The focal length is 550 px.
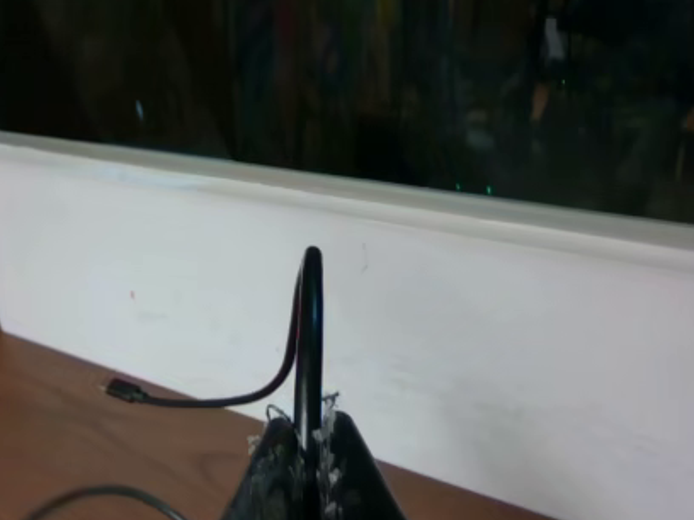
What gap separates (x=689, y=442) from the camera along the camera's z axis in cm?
57.6

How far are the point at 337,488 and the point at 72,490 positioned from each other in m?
0.759

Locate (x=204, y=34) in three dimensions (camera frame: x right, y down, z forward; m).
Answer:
(-0.184, -0.291, 0.702)

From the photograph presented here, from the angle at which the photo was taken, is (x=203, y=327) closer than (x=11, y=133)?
Yes

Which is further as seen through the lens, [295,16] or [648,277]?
[295,16]

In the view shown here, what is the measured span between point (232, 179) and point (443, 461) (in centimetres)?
44.2

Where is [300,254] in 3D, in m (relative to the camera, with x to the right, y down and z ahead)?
(-0.056, -0.007, 0.653)

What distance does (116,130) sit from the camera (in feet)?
2.605

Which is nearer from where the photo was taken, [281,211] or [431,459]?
[281,211]

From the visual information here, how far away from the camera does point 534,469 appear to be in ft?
2.174

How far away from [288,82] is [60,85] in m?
0.365

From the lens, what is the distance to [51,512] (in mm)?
653

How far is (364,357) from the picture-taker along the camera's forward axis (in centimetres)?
68.3

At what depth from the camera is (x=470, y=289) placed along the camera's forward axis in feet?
1.938

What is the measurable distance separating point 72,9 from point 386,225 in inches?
21.41

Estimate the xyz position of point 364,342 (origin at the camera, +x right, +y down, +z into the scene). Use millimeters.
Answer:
(20, 100, 672)

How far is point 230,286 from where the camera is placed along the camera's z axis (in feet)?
2.350

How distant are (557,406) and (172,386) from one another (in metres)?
0.562

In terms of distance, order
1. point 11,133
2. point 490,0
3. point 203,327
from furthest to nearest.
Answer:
point 11,133, point 203,327, point 490,0

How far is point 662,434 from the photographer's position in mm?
583

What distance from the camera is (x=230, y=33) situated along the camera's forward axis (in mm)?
695

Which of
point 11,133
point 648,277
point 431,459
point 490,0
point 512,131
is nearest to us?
point 648,277

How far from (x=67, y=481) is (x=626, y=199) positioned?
2.536 ft
